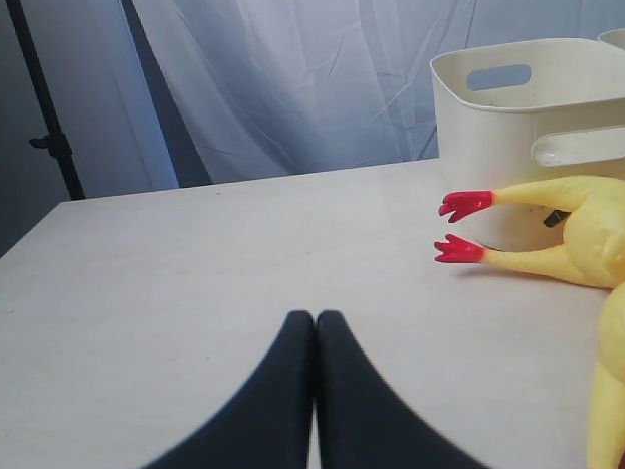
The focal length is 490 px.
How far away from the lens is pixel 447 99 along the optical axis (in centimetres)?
47.0

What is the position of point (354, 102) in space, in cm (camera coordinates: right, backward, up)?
(6.9, -81.1, 21.8)

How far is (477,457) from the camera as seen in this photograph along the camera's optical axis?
300 mm

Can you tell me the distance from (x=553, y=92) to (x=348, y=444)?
62.4 cm

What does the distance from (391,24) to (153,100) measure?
490mm

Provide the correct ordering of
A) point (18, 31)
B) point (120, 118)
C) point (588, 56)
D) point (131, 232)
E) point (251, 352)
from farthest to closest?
point (120, 118)
point (18, 31)
point (131, 232)
point (588, 56)
point (251, 352)

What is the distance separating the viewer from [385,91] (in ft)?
2.588

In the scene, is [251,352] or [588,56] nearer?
[251,352]

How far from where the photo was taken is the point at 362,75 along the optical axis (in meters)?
0.782

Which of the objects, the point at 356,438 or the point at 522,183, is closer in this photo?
the point at 356,438

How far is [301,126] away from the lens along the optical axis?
865mm

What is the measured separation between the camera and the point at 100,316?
18.62 inches

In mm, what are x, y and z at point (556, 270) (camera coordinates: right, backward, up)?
(199, -409, -29)

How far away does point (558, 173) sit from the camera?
1.318 ft

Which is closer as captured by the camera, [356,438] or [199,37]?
[356,438]

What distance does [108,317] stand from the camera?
1.542 ft

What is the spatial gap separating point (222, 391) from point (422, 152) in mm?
588

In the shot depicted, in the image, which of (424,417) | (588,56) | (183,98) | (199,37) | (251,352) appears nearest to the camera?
(424,417)

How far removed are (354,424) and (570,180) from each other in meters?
0.388

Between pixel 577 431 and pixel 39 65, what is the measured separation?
2.638ft

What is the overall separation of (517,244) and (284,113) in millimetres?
520

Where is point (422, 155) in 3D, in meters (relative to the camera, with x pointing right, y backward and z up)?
(0.188, -0.840, 0.136)

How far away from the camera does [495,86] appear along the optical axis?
65.9 cm
